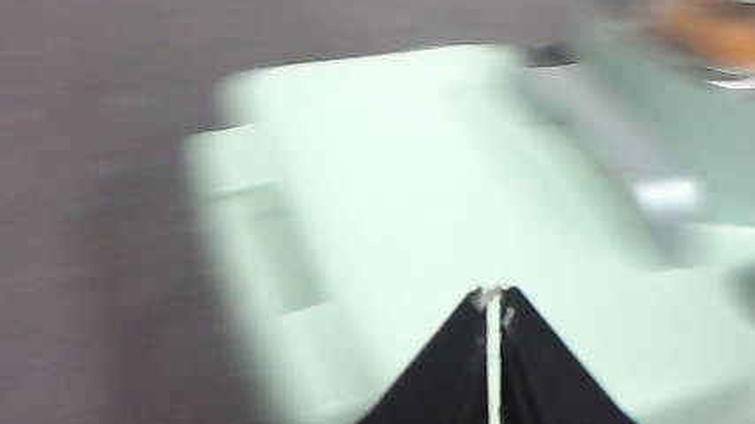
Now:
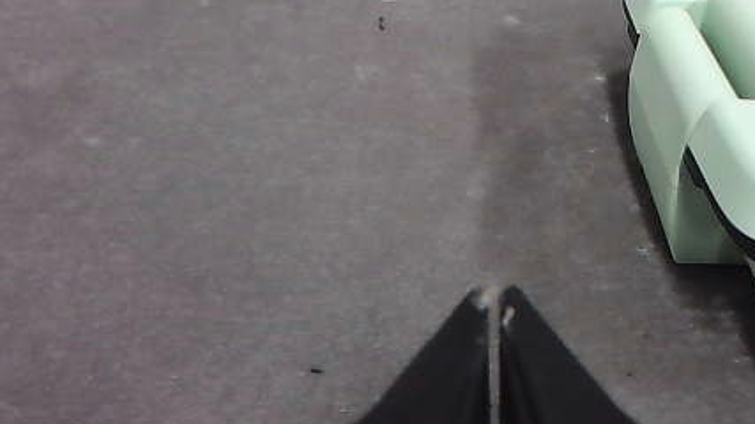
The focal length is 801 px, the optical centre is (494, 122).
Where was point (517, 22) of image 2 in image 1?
[113, 168]
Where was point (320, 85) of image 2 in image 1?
out of view
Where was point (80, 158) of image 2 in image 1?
out of view
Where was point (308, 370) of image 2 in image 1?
out of view
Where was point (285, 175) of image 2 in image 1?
out of view
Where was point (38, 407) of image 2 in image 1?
out of view
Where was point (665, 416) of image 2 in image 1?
out of view
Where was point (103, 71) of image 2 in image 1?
out of view
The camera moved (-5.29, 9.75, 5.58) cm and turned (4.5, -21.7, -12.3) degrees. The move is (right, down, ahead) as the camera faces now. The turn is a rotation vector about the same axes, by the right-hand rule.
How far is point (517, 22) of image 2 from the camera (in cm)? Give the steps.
Match in image 1: (113, 168)
Lens distortion: small
With the camera's turn undone = (113, 168) rotated by (-4.5, 21.7, 12.3) degrees = (432, 180)
Shift in y = 180 − 22 = 158 px
Pixels from centre = 180 − 122 = 58 px
Depth = (focal length × move down − pixels from centre × move ahead) / shift = (801 × 9.75 − 58 × 5.58) / 158 = (7809.75 − 323.64) / 158 = 7486.11 / 158 = 47.4 cm
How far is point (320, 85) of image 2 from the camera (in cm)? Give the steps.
Match in image 1: out of view, so can't triangulate
Estimated depth ≈ 39.6 cm
